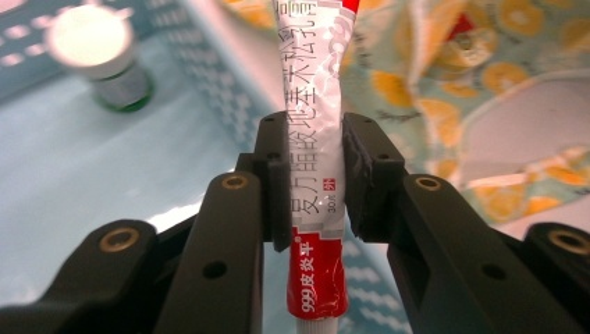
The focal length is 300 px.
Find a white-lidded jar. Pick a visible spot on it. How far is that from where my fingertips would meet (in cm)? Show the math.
Where the fingertips would meet: pixel (308, 154), depth ~ 10.8 cm
White-lidded jar: pixel (89, 34), depth ~ 16.4 cm
Forward = object depth - fingertip depth = 16.4 - 10.8 = 5.6 cm
Right of the fingertips ~ -11.7 cm
Down from the fingertips ~ -6.8 cm
Straight-line distance = sqrt(forward**2 + right**2 + down**2) = sqrt(5.6**2 + (-11.7)**2 + (-6.8)**2) = 14.6 cm
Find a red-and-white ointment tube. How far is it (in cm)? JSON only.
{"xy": [316, 22], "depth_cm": 8.4}
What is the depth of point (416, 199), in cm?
6.8
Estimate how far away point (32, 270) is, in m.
0.18
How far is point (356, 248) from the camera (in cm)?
13.2
